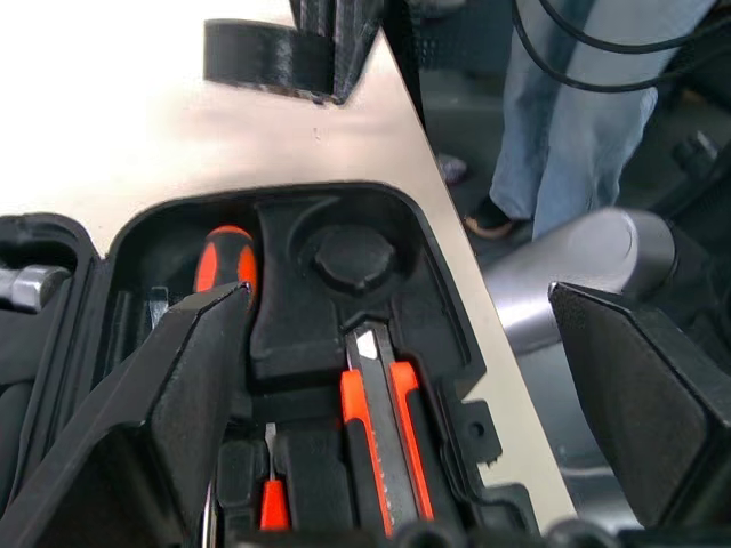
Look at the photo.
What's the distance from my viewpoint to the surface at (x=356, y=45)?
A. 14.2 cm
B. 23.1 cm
A.
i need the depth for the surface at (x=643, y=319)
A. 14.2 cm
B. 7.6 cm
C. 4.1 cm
B.
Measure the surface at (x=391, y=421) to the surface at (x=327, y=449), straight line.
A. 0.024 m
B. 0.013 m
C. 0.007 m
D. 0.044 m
A.
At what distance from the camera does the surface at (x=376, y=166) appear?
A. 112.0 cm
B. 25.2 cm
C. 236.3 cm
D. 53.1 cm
B.
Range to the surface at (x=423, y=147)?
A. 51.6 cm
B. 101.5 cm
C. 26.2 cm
C.
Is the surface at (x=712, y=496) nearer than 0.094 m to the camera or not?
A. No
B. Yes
B.
